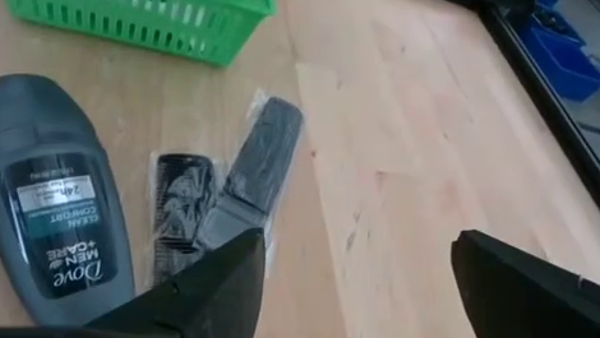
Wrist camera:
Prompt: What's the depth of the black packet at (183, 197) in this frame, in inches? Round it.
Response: 8

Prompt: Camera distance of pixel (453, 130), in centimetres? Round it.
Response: 36

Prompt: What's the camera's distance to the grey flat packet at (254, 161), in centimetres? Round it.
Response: 25

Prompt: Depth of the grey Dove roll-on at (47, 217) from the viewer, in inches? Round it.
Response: 6

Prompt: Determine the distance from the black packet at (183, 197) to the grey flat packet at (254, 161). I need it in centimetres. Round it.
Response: 5

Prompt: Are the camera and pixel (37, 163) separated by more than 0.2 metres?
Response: No

